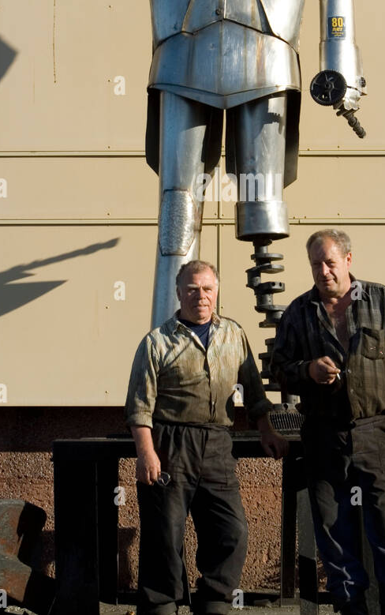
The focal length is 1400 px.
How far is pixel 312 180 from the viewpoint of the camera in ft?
23.4

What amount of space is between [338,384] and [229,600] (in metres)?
0.98

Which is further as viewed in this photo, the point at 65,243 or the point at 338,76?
the point at 65,243

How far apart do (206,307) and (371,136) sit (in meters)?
1.94

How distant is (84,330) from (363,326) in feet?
6.93

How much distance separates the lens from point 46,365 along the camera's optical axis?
7.14m

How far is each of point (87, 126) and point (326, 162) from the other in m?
1.24

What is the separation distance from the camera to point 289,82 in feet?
20.3

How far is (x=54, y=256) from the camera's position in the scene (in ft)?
23.6

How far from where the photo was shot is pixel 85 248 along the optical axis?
23.5 feet

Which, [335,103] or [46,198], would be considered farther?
[46,198]

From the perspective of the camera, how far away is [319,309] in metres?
5.48

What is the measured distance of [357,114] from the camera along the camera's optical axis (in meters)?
7.14

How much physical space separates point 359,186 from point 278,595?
2068mm

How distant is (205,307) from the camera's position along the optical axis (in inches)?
220

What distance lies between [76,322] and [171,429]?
168cm

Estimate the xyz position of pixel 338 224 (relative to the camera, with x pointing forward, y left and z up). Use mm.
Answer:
(7111, -748, 423)

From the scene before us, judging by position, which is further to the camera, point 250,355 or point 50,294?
point 50,294

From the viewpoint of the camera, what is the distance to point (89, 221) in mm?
7164

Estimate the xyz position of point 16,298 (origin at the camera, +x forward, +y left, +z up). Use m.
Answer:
(7.20, 0.90, 0.05)

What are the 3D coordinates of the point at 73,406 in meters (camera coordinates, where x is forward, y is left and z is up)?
(7.17, 0.60, -0.50)
